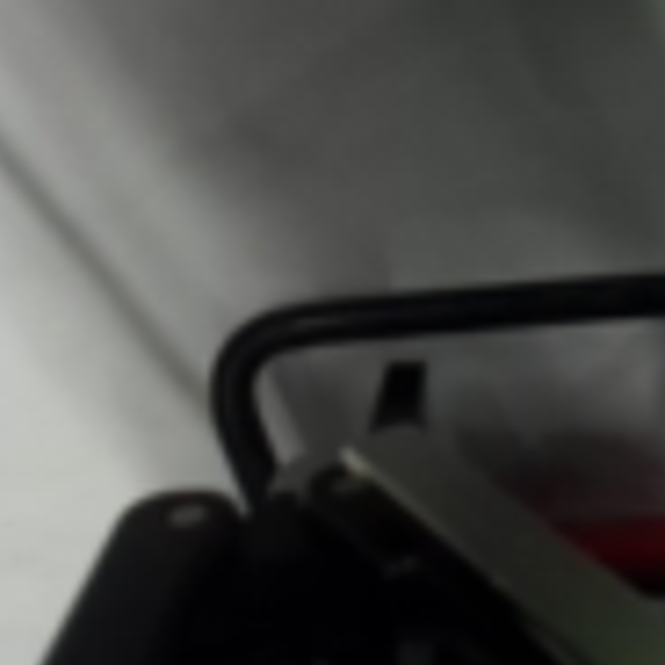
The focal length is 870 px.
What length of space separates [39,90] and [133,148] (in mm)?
20

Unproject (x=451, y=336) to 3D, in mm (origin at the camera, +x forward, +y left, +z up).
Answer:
(184, -25, -1)

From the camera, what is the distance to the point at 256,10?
0.17m

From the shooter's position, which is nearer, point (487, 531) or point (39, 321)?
point (487, 531)

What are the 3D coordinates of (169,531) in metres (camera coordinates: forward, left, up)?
(0.104, 0.017, -0.022)

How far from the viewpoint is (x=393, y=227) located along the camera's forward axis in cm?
17.7

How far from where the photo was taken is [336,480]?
0.363 ft

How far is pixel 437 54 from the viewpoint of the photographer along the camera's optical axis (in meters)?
0.16

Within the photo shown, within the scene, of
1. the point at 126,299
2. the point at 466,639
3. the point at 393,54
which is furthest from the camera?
the point at 126,299

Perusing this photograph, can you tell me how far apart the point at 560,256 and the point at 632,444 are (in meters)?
0.05

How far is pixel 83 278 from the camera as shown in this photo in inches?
7.51

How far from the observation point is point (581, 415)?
0.613ft

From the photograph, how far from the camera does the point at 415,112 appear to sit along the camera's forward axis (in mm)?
168

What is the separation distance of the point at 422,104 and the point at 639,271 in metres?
0.06

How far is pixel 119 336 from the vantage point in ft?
0.64

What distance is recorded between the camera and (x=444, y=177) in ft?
0.56

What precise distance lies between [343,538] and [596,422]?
100mm

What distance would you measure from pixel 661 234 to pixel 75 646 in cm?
12.9

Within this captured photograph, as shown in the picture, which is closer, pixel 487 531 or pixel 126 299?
pixel 487 531

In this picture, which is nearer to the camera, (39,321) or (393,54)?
(393,54)

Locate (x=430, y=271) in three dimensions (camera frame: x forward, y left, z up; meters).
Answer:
(0.179, -0.020, 0.013)

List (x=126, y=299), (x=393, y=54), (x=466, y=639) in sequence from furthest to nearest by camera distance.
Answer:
(x=126, y=299) → (x=393, y=54) → (x=466, y=639)

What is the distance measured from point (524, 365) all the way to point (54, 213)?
101 millimetres
